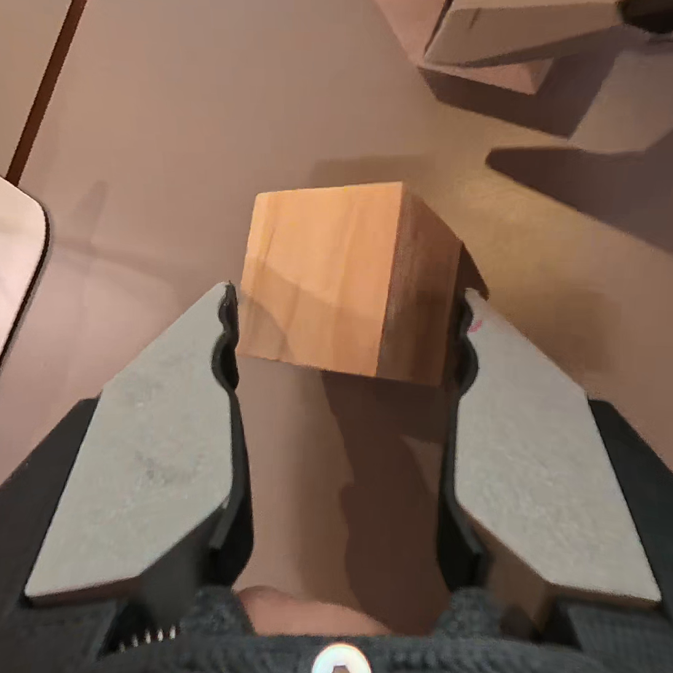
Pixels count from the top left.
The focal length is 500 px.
Prompt: How far is the spot at pixel (369,383) from where the picture was taken? [inches] Leave out the unit.
Response: 7.1

Prompt: In three-dimensional space, how far apart are the spot at pixel (190,120) and the spot at pixel (192,541)? [inches] Leave out the unit.
Response: 9.3

Prompt: Given the spot at pixel (333,419) and the spot at pixel (471,319), return the one farther from the camera.
Response: spot at pixel (333,419)

